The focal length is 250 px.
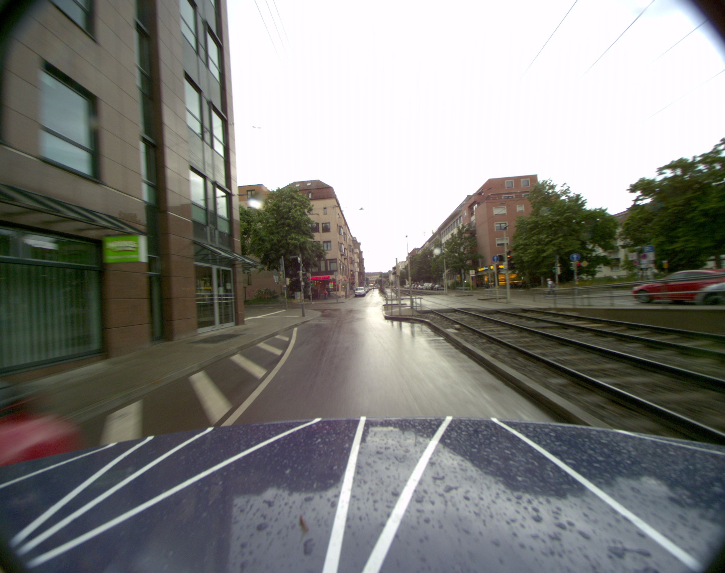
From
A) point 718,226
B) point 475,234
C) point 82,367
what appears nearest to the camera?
point 82,367

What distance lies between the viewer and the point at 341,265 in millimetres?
47018

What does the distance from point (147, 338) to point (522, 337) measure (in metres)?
11.1

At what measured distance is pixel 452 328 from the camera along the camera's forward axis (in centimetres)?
1105

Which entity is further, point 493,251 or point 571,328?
point 493,251

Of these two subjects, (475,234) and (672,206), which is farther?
(475,234)

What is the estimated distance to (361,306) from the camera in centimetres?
2490

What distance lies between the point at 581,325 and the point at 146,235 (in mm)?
15046

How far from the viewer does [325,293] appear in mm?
40773

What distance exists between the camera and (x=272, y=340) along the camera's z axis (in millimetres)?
8982

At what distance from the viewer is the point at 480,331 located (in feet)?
33.4

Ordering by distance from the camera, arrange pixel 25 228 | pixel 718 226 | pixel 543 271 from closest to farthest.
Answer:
1. pixel 25 228
2. pixel 718 226
3. pixel 543 271

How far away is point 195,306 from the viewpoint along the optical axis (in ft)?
28.1

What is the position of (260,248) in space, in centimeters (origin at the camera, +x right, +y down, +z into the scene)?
(-1321, -517, 3239)

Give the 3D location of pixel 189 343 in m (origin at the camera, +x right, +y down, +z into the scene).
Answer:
(-5.39, 1.67, 7.85)

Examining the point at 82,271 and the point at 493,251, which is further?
the point at 493,251

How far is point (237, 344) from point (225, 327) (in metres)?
3.06

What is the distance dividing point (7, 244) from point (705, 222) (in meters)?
32.7

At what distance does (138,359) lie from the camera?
6158 millimetres

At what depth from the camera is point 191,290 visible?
27.5ft

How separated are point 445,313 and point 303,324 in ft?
29.1

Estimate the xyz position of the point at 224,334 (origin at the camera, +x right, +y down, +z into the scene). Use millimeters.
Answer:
(-5255, 1682, 9578)

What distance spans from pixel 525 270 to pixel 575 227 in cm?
755
